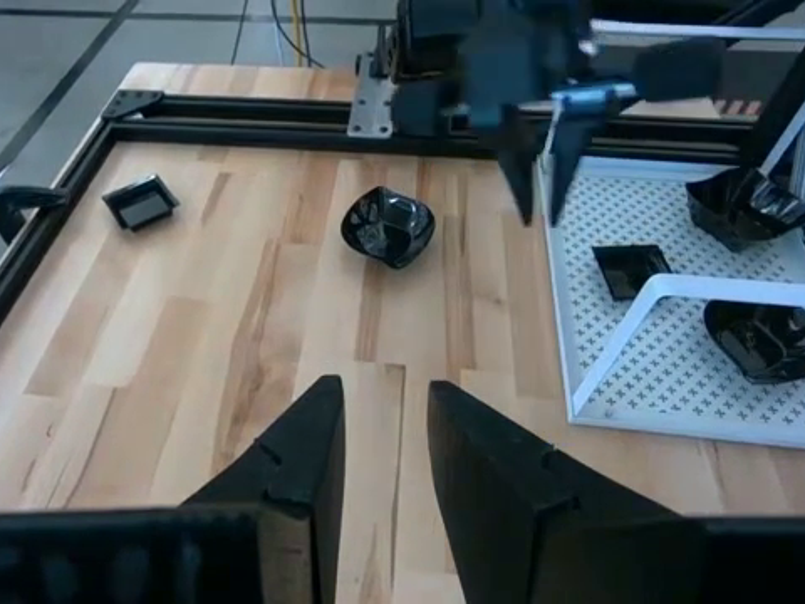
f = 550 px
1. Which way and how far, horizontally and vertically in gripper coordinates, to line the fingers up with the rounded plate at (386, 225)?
The gripper should go 3.1cm right and 4.8cm down.
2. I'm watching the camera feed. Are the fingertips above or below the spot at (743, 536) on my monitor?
The fingertips appear above the spot at (743, 536) in the shot.
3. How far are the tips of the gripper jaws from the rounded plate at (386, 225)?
41.7cm away.
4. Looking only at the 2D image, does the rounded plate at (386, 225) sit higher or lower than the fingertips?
In the 2D image, the rounded plate at (386, 225) appears higher than the fingertips.
